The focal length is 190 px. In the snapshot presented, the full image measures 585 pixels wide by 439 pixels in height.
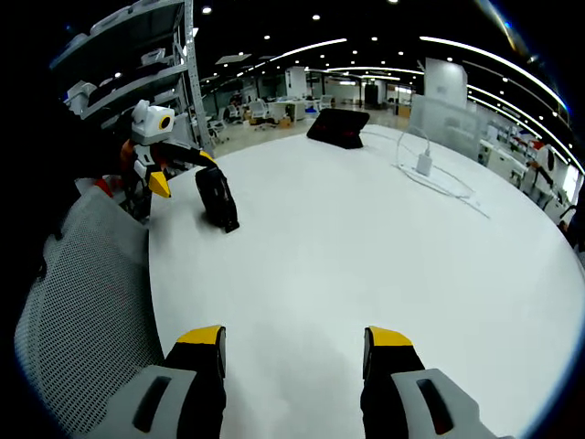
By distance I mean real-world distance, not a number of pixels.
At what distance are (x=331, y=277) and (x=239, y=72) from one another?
21.455 feet

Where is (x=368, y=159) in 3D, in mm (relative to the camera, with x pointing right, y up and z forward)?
(194, 191, 452)

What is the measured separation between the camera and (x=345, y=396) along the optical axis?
0.115 m

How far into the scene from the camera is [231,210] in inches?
11.29

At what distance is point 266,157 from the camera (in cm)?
49.0

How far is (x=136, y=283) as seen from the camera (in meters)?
0.218

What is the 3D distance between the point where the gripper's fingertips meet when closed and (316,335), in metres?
0.052

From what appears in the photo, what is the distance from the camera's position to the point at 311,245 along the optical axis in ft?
0.810

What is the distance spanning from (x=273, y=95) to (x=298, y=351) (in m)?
6.506

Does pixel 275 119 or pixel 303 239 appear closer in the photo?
pixel 303 239

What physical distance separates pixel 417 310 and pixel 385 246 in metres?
0.097

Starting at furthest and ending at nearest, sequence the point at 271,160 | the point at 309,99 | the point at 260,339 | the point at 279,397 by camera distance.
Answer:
the point at 309,99 > the point at 271,160 > the point at 260,339 > the point at 279,397

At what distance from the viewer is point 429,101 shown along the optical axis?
70.3 centimetres

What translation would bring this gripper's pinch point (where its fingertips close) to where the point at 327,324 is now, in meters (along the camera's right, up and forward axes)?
(0.028, -0.025, 0.044)

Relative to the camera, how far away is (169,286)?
20.7 cm

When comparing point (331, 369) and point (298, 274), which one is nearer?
point (331, 369)

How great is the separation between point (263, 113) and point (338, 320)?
4.357 metres

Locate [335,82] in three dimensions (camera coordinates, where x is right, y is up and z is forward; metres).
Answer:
(1.260, 4.529, 4.450)

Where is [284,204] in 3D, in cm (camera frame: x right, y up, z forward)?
(-1.6, 4.8, 32.0)

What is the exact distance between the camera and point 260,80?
14.986 ft

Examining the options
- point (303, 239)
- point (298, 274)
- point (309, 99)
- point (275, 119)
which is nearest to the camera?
point (298, 274)

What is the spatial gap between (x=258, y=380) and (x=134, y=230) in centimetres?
35.5

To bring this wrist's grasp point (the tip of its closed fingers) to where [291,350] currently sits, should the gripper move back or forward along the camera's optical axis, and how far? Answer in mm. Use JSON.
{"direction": "forward", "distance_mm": 26}

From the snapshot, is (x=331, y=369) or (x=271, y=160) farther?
(x=271, y=160)

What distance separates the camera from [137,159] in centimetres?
21.5

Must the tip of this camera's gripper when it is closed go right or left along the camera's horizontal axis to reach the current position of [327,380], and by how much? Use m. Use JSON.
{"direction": "right", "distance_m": 0.024}

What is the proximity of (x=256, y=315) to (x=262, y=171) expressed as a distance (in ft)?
1.095
